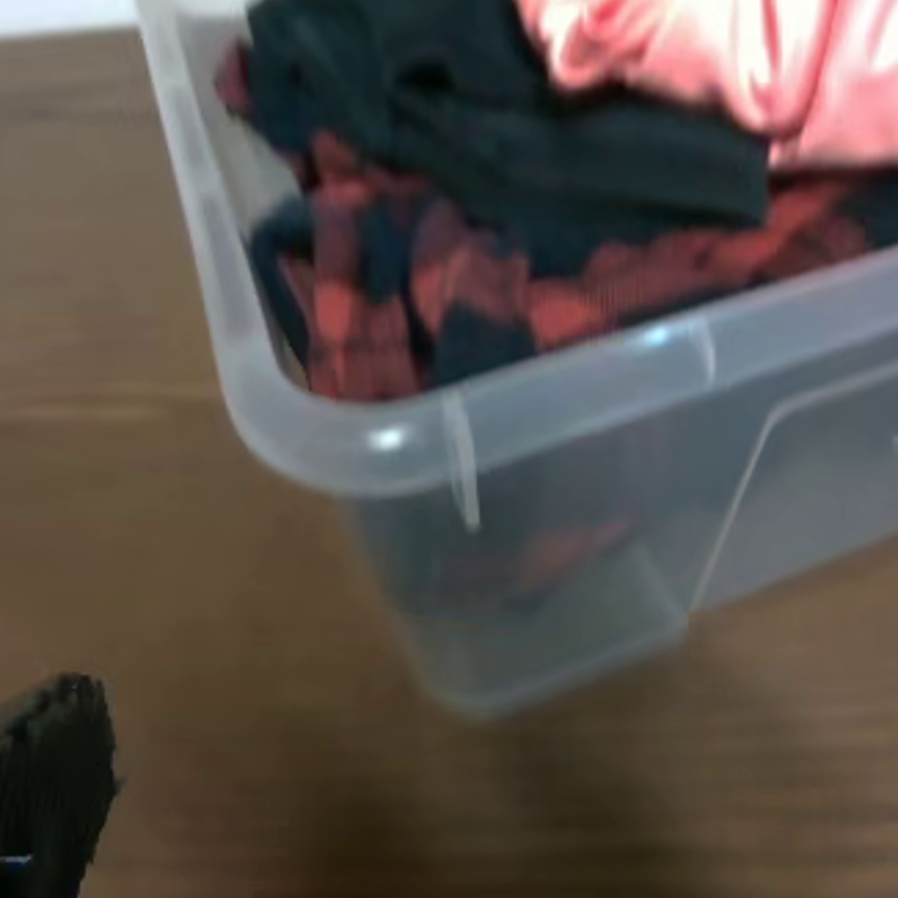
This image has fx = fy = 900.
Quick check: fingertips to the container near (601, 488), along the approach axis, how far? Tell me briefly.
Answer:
About 7.7 cm, forward only.
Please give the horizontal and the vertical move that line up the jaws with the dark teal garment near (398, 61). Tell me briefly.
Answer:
3.0 cm left and 5.1 cm up, roughly.
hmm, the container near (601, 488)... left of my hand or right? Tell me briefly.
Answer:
It's right for the container near (601, 488).
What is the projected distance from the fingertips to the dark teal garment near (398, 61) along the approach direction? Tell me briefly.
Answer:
About 16.9 cm, forward only.
